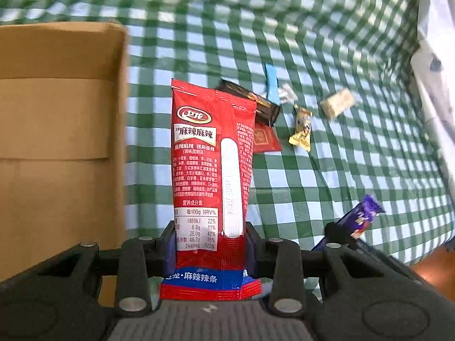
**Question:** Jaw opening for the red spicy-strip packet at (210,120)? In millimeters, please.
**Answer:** 45

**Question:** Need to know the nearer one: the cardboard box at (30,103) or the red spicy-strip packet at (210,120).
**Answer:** red spicy-strip packet

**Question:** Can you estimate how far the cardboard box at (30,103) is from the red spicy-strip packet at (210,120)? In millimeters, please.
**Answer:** 304

